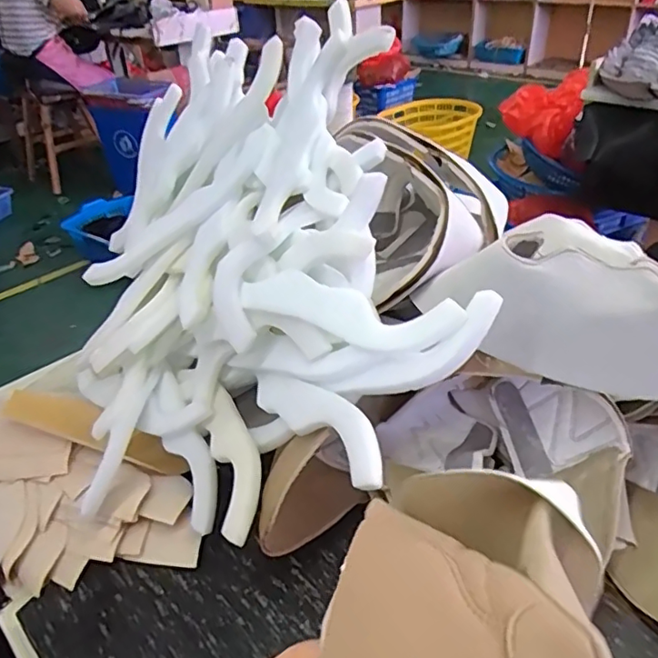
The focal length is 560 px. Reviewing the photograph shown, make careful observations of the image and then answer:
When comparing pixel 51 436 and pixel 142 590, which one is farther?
pixel 51 436

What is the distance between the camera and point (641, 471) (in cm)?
42.3

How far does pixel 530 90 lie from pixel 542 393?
1.50 metres

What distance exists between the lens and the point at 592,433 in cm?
38.6

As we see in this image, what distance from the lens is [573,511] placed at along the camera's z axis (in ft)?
0.69

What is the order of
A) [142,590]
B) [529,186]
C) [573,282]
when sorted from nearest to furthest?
[573,282] → [142,590] → [529,186]

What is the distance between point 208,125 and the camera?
46.5 cm

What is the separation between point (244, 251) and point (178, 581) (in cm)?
23.0

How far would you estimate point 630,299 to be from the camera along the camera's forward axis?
32.5 centimetres

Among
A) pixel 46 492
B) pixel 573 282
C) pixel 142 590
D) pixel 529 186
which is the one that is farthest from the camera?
pixel 529 186

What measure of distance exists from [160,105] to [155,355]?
0.25m

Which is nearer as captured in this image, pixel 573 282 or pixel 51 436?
pixel 573 282

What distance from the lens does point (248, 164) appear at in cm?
43.3

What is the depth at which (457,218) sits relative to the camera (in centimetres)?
38.6

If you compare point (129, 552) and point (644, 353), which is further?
point (129, 552)

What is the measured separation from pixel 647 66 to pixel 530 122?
383 mm

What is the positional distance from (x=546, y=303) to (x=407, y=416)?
17.5 centimetres

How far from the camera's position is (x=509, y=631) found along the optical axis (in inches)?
6.28

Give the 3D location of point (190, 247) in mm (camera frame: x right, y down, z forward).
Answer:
(-109, -64, 439)

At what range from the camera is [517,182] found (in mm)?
1896

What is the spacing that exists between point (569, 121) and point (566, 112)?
3.5cm

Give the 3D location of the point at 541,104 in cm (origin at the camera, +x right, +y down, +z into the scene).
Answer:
(63.1, -66.9, 165.2)

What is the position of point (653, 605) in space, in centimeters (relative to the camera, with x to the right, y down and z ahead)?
(20.5, 17.5, 35.0)
